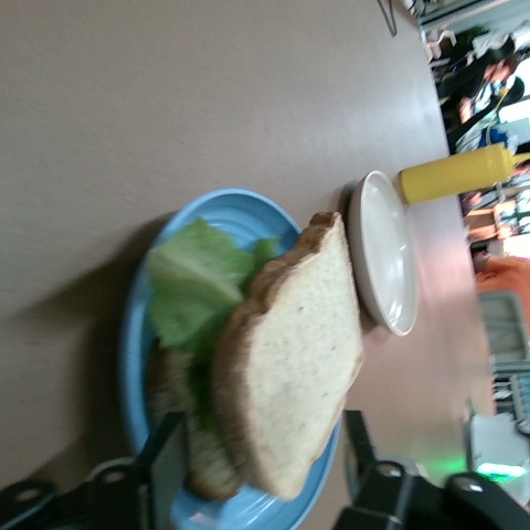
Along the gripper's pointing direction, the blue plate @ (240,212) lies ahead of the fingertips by 0.12 m.
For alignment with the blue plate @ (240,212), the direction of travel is left.
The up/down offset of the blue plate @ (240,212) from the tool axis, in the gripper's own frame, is 0.09 m up.
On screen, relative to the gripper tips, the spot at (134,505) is lower.
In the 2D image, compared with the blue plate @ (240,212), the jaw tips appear lower.
